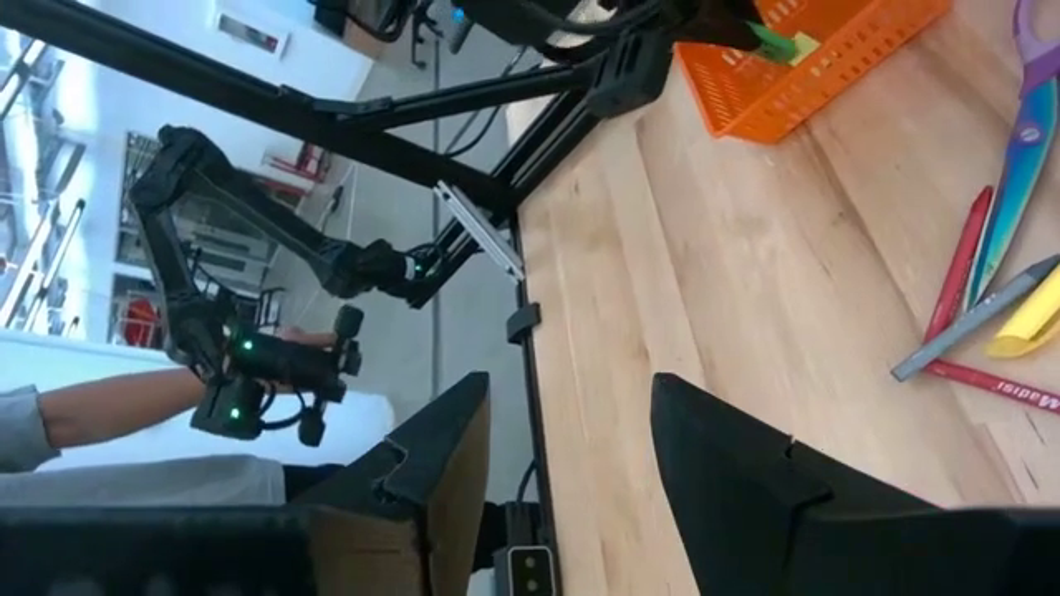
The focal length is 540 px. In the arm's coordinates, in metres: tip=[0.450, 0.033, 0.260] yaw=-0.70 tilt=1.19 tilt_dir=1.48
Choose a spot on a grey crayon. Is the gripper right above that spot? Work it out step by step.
Grey crayon: pixel (1021, 287)
Going straight down, the gripper lands at: (1019, 504)
Gap right in the image ≈ 0.036 m
Gap up in the image ≈ 0.093 m
Image right, in the arm's axes = (cos(yaw), sin(yaw)) = (cos(-0.70), sin(-0.70)) = (0.765, -0.644)
Image up, in the arm's axes = (-sin(yaw), cos(yaw)) = (0.644, 0.765)
Move = gap right × image right + gap up × image up = 0.036 × (0.765, -0.644) + 0.093 × (0.644, 0.765) = (0.087, 0.048) m
Target = tip + move = (0.450, 0.033) + (0.087, 0.048) = (0.537, 0.081) m
Distance to move = √(0.087² + 0.048²) = 0.099 m
Lined up (within 0.02 m)? 0.099 ≥ 0.02, so no
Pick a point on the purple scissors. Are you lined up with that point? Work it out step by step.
Purple scissors: pixel (1032, 138)
Going straight down, the gripper lands at: (1019, 504)
Gap right in the image ≈ 0.066 m
Gap up in the image ≈ 0.160 m
Image right, in the arm's axes = (cos(yaw), sin(yaw)) = (cos(-0.70), sin(-0.70)) = (0.765, -0.644)
Image up, in the arm's axes = (-sin(yaw), cos(yaw)) = (0.644, 0.765)
Move = gap right × image right + gap up × image up = 0.066 × (0.765, -0.644) + 0.160 × (0.644, 0.765) = (0.154, 0.080) m
Target = tip + move = (0.450, 0.033) + (0.154, 0.080) = (0.604, 0.113) m
Distance to move = √(0.154² + 0.080²) = 0.174 m
Lined up (within 0.02 m)? 0.174 ≥ 0.02, so no
